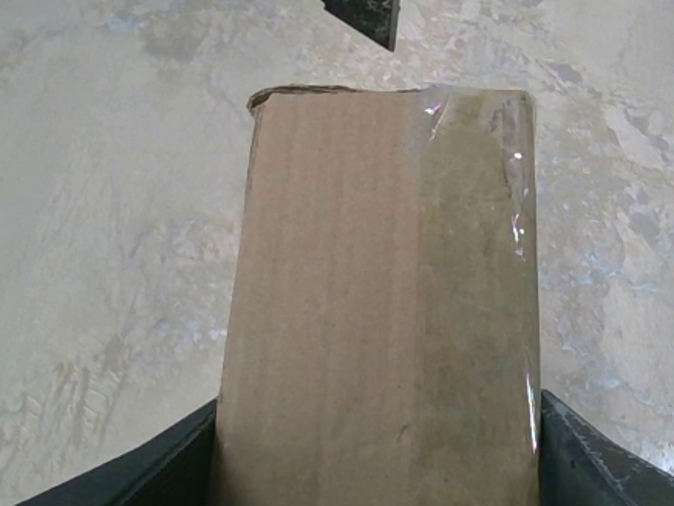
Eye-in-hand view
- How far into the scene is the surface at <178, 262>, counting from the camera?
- Around 38.2 cm.
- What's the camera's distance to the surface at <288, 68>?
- Around 43.7 cm.
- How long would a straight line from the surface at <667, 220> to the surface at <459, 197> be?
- Around 25.9 cm.
